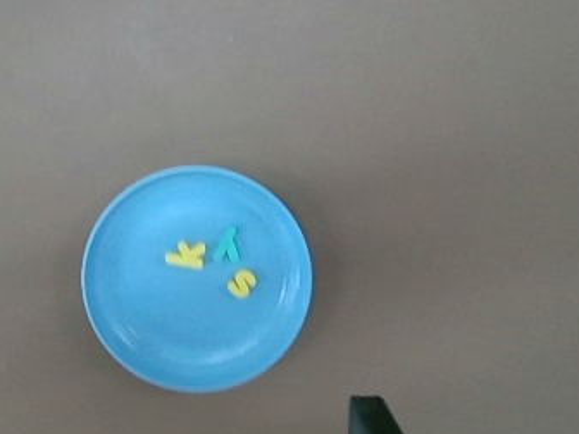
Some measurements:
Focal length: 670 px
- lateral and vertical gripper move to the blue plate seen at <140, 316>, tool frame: 4.0 centimetres to the left; 11.4 centimetres down
